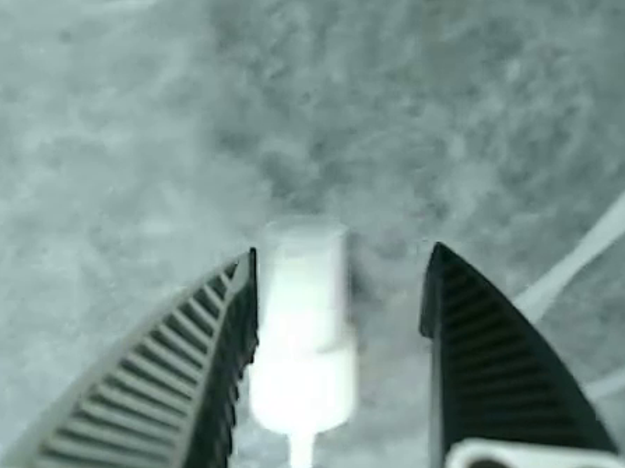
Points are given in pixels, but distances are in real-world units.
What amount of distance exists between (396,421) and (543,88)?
82 mm

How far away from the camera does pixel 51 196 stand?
0.458 feet

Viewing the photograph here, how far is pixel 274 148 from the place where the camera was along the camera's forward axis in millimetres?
131

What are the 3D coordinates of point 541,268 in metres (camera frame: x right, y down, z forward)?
(0.049, 0.007, 0.135)

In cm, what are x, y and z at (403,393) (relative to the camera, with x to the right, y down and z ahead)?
(2.1, 3.7, 14.8)

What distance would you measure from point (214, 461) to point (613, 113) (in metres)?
0.097

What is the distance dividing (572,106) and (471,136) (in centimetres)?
2.0

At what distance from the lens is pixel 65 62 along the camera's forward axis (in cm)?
13.1

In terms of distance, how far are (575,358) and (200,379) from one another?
0.088 meters

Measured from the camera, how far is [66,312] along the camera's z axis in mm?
148

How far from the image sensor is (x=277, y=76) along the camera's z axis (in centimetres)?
12.7

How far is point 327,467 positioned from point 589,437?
8.6 cm

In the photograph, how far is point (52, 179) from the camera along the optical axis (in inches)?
5.45

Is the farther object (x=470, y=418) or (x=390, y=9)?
(x=390, y=9)

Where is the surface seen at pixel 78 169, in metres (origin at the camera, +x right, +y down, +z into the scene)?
(-0.050, -0.014, 0.137)

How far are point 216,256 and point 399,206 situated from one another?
0.137 ft

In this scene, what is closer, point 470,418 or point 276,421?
point 470,418

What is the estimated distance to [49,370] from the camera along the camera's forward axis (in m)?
0.154

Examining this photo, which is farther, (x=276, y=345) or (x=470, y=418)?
(x=276, y=345)

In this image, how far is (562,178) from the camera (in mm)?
128

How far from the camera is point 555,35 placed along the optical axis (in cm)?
11.9
